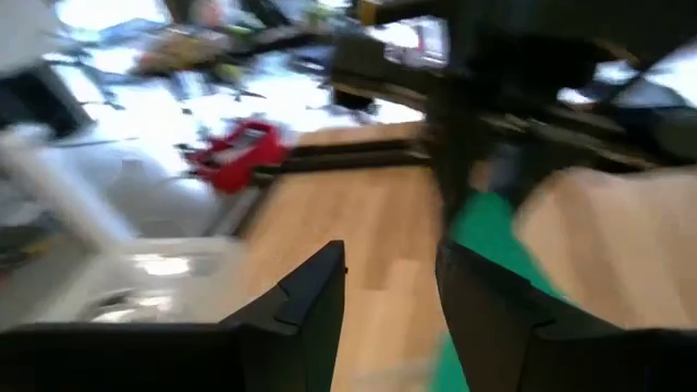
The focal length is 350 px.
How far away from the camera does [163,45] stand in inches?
88.32

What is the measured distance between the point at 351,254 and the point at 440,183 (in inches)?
14.24

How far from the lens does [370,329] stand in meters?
0.422

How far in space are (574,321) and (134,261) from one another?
1.455 ft

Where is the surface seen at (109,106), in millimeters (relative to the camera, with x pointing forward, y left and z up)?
(4020, 2793, 1080)

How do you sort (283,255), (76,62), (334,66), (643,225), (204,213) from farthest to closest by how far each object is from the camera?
1. (76,62)
2. (204,213)
3. (283,255)
4. (643,225)
5. (334,66)

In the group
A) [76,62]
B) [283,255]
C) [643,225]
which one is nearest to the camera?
[643,225]

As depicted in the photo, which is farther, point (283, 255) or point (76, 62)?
point (76, 62)

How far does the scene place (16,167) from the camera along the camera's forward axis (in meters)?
1.181

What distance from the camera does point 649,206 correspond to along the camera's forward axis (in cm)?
45.2

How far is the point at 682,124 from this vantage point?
0.524ft

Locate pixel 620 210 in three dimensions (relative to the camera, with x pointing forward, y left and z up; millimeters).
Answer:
(459, -354, -14)

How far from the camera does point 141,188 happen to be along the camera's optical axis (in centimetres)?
295.7

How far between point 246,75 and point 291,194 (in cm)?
298.1

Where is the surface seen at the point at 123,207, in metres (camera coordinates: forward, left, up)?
(2.770, 1.809, -0.061)

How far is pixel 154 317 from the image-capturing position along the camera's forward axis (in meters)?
0.329

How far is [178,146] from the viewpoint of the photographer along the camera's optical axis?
3250mm

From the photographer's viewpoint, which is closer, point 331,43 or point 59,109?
point 331,43

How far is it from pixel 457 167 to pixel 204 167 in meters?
2.548

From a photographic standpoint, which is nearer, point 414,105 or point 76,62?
point 414,105

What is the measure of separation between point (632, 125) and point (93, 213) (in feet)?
5.430

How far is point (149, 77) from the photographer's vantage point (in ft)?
7.558
